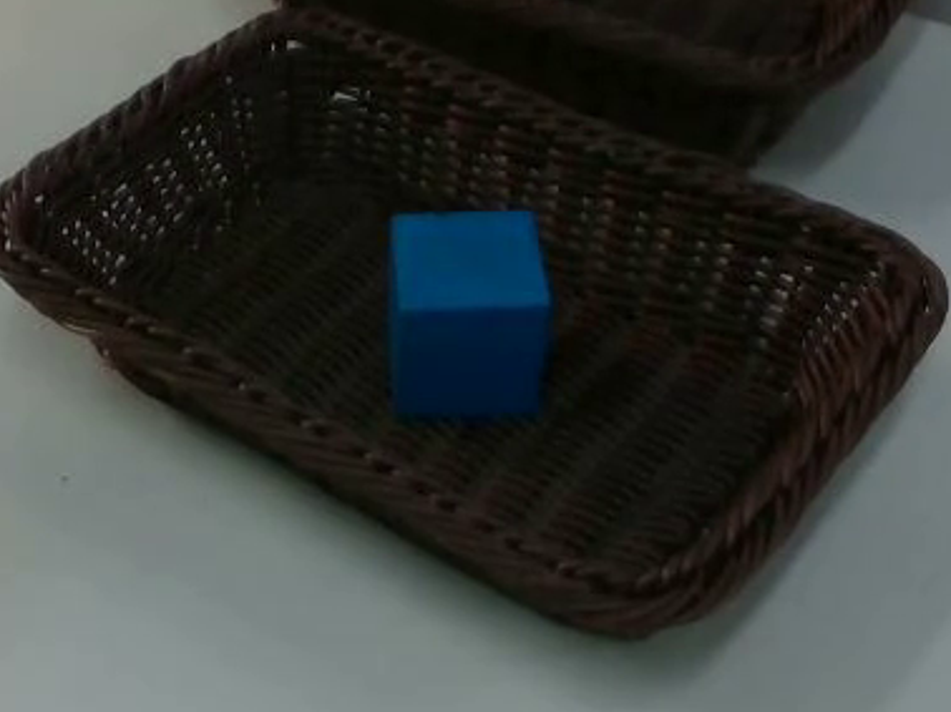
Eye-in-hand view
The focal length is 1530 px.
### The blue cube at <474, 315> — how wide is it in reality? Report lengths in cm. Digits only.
5.1

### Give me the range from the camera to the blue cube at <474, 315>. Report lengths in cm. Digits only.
49.4

